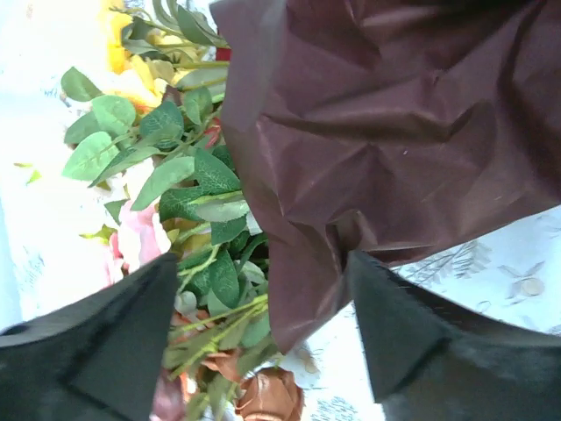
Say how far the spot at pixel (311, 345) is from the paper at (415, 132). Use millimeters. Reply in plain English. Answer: The vector from the spot at pixel (311, 345) to the paper at (415, 132) has a length of 176 millimeters.
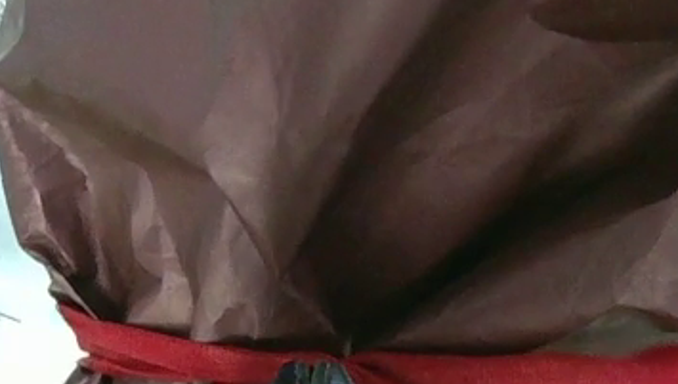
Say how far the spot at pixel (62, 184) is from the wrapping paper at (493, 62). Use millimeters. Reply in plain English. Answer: The vector from the spot at pixel (62, 184) to the wrapping paper at (493, 62) has a length of 78 millimeters.
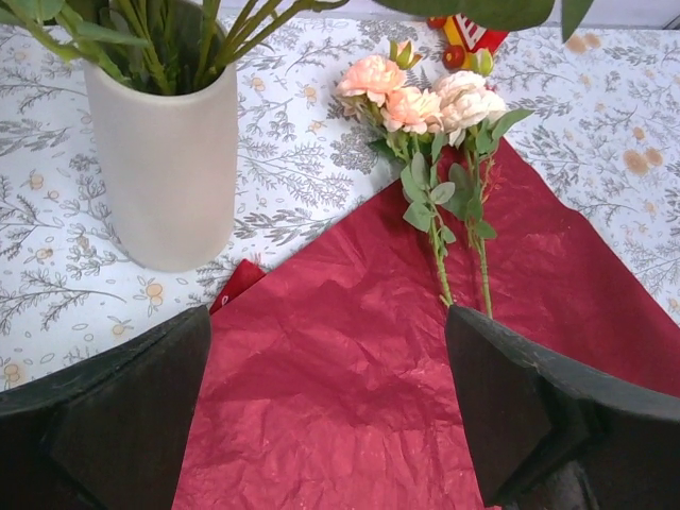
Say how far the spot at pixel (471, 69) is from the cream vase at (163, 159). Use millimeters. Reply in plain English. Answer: The vector from the spot at pixel (471, 69) to the cream vase at (163, 159) has a length of 435 millimeters.
